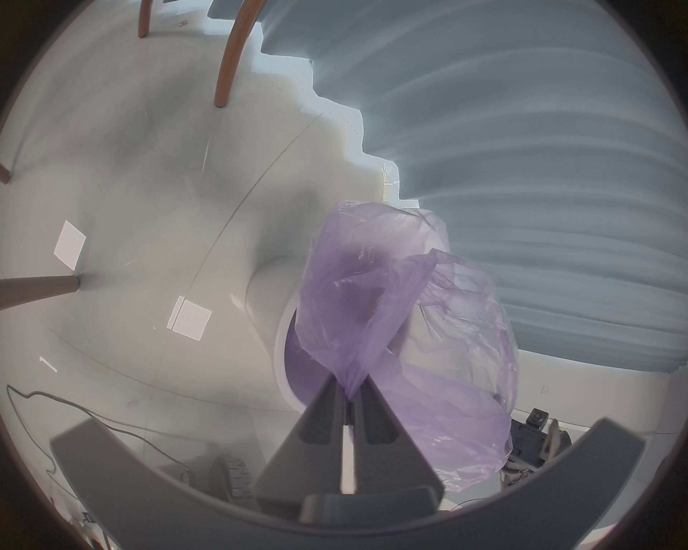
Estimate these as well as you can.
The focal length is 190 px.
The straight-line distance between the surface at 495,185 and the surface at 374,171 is 35.7 cm.
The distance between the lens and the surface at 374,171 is 54.2 cm.
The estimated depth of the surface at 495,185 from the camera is 37.5 cm.
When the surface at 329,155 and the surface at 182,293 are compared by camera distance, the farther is the surface at 329,155.
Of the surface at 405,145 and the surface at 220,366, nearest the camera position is the surface at 220,366.
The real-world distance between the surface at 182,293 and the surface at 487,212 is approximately 82.1 cm.
